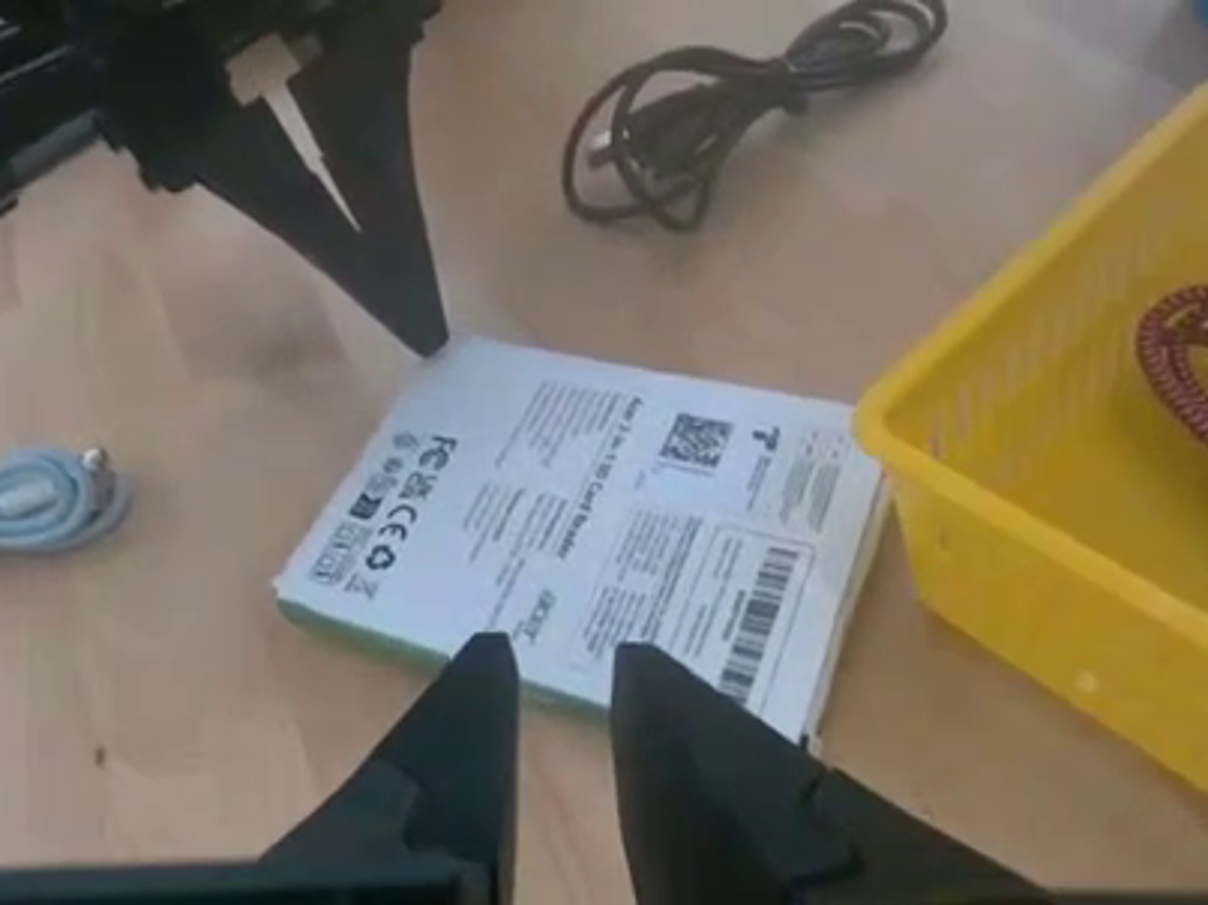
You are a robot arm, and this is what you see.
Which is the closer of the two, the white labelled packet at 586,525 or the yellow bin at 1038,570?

yellow bin

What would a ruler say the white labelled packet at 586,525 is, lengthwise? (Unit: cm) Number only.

12.0

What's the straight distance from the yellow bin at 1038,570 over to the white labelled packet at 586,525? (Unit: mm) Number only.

92

